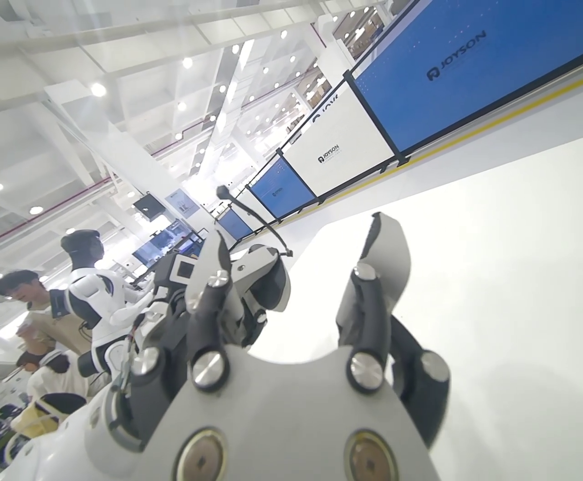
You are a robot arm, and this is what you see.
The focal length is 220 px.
<question>Is the spot at pixel (x=263, y=63) at a shallower depth than the spot at pixel (x=103, y=59)? (Y/N)</question>
<answer>N</answer>
<question>How far would I have to move to get from the spot at pixel (x=389, y=66) to the spot at pixel (x=336, y=309) in a straight line?</question>
<answer>approx. 2.27 m</answer>
<question>What's the distance from my viewpoint to the spot at pixel (x=74, y=115)?</question>
<answer>approx. 4.19 m</answer>
<question>Can you tell how far the spot at pixel (x=273, y=197) is from the camera?</question>
<answer>approx. 3.62 m</answer>
